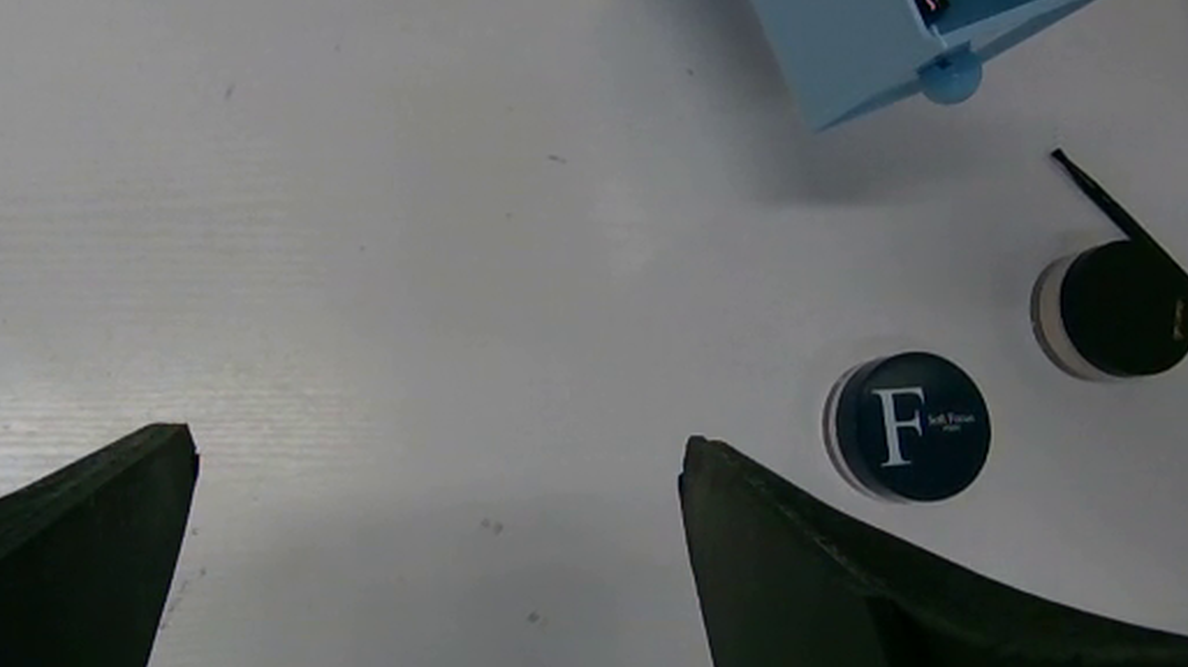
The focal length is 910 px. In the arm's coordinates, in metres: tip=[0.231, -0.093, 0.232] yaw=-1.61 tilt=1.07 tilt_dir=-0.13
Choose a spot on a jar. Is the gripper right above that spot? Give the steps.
Jar: pixel (1112, 309)
Going straight down, the gripper lands at: (362, 492)
Gap right in the image ≈ 0.328 m
Gap up in the image ≈ 0.084 m
Image right, in the arm's axes = (cos(yaw), sin(yaw)) = (cos(-1.61), sin(-1.61)) = (-0.039, -0.999)
Image up, in the arm's axes = (-sin(yaw), cos(yaw)) = (0.999, -0.039)
Move = gap right · image right + gap up · image up = 0.328 · (-0.039, -0.999) + 0.084 · (0.999, -0.039) = (0.071, -0.331) m
Goal = tip + move = (0.231, -0.093) + (0.071, -0.331) = (0.302, -0.424) m
Length of the move = √(0.071² + (-0.331)²) = 0.339 m
Lined up (within 0.02 m)? 0.339 ≥ 0.02, so no
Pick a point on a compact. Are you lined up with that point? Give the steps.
Compact: pixel (908, 427)
Going straight down, the gripper lands at: (362, 492)
Gap right in the image ≈ 0.226 m
Gap up in the image ≈ 0.030 m
Image right, in the arm's axes = (cos(yaw), sin(yaw)) = (cos(-1.61), sin(-1.61)) = (-0.039, -0.999)
Image up, in the arm's axes = (-sin(yaw), cos(yaw)) = (0.999, -0.039)
Move = gap right · image right + gap up · image up = 0.226 · (-0.039, -0.999) + 0.030 · (0.999, -0.039) = (0.021, -0.227) m
Goal = tip + move = (0.231, -0.093) + (0.021, -0.227) = (0.252, -0.320) m
Length of the move = √(0.021² + (-0.227)²) = 0.228 m
Lined up (within 0.02 m)? 0.228 ≥ 0.02, so no
